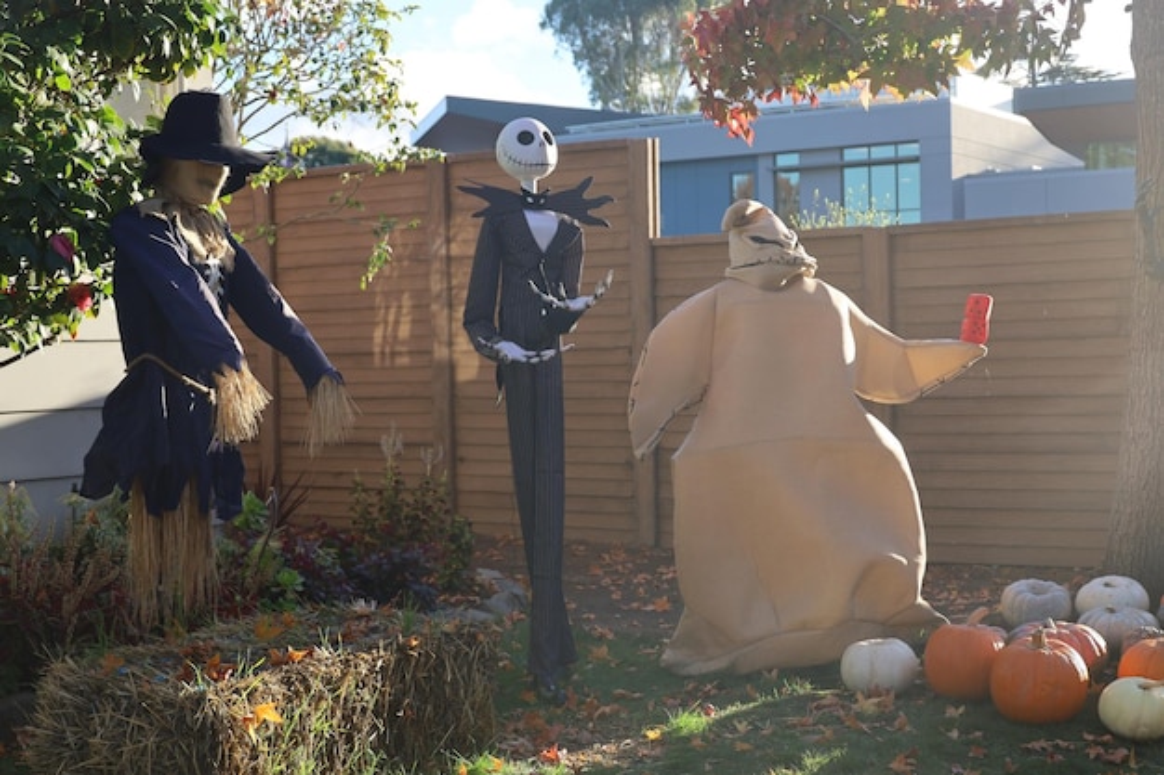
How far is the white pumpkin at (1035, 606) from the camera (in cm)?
627.3
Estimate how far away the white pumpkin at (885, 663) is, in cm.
554.3
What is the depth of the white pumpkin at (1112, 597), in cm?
625.8
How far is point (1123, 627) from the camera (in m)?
5.805
